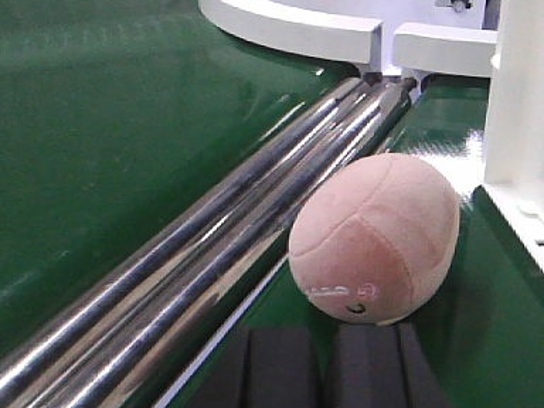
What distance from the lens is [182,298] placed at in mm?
385

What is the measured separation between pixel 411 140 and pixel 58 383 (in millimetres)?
329

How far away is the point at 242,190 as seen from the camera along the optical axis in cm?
48.9

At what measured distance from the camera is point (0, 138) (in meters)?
0.57

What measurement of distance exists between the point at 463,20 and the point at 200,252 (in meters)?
0.96

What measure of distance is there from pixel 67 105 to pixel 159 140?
12.1cm

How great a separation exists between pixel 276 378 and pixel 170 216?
371mm

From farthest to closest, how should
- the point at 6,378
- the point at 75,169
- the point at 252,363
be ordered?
the point at 75,169 → the point at 6,378 → the point at 252,363

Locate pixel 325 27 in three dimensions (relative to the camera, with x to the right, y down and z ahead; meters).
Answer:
(0.052, -0.176, 0.693)

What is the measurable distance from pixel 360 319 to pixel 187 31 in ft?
1.89

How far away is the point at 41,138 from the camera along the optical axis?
1.858ft

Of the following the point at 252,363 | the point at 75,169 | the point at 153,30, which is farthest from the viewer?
the point at 153,30

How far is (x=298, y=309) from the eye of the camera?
35.7cm

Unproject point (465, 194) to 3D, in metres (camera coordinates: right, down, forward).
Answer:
(0.130, -0.006, 0.462)

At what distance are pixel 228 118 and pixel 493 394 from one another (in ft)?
1.17

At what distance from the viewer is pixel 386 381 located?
95 mm

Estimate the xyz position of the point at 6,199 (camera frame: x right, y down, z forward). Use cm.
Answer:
(-17.6, -0.3, 48.2)

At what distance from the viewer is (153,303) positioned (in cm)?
38.2

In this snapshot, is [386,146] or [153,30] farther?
[153,30]

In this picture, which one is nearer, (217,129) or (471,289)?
(471,289)

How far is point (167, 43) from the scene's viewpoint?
781 mm

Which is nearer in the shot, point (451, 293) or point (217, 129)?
point (451, 293)

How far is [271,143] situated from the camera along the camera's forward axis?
55.4 centimetres
